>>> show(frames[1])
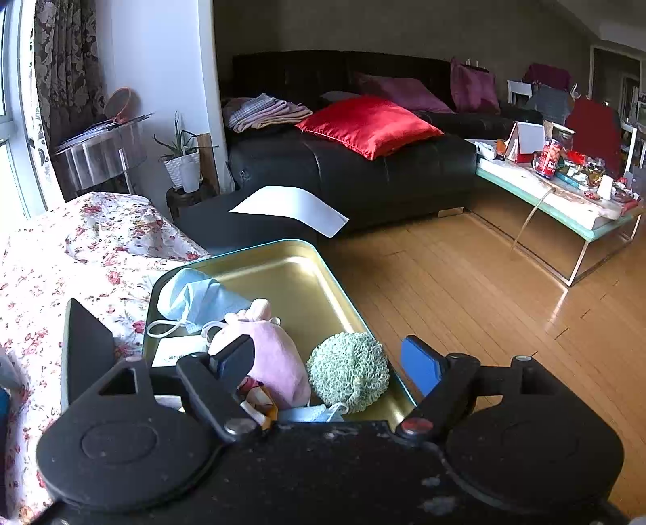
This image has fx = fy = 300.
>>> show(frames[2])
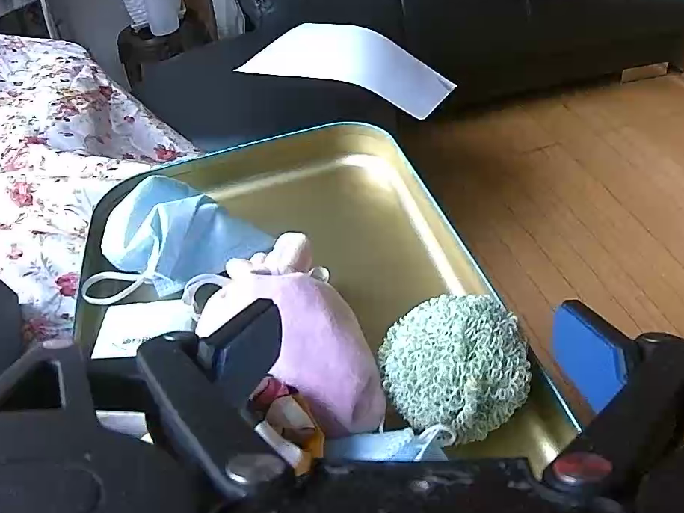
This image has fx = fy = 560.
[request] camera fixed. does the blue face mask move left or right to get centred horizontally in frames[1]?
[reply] Right
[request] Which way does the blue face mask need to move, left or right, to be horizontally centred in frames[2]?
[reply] Right
